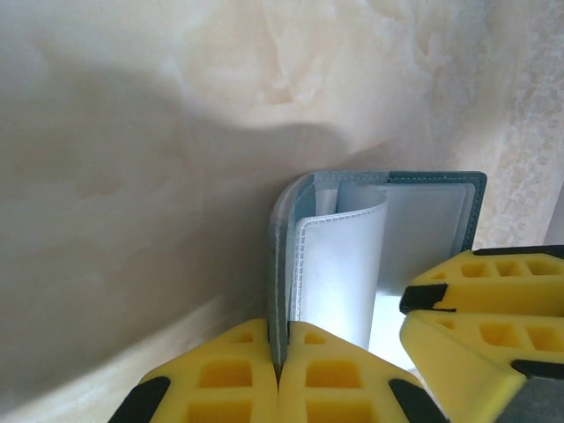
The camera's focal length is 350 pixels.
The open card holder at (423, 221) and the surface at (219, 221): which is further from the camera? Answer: the open card holder at (423, 221)
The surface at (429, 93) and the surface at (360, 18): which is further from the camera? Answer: the surface at (429, 93)
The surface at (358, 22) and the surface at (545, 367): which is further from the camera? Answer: the surface at (358, 22)
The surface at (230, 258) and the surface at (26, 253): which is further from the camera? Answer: the surface at (230, 258)
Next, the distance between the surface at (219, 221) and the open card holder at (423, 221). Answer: around 9.3 centimetres
